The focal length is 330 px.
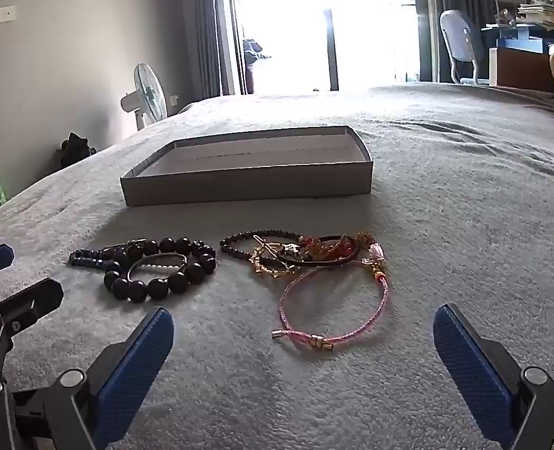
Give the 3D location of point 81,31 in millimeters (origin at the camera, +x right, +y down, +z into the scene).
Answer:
(-1194, -1136, 1421)

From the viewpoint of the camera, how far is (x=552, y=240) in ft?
0.700

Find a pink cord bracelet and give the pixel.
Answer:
(335,307)

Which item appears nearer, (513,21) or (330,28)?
(513,21)

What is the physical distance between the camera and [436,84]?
98.9 cm

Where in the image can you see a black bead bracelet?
(162, 267)

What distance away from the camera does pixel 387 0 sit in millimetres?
2135

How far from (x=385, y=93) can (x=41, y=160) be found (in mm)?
1644

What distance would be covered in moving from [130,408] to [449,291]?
7.53 inches

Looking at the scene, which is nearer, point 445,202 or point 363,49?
point 445,202

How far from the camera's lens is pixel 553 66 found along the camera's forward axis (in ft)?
2.524

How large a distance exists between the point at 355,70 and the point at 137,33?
1847 mm

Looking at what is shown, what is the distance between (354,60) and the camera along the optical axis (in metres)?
2.537

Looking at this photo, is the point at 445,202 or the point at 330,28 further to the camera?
the point at 330,28

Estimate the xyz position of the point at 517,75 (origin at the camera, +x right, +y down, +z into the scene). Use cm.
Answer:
(91.6, -58.3, 89.6)

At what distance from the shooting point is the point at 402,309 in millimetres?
182

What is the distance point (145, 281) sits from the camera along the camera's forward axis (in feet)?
0.751

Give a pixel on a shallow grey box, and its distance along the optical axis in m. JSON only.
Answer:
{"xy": [246, 175], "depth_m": 0.341}

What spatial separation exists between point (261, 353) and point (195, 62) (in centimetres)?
284.9

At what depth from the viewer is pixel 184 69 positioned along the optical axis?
2.554m
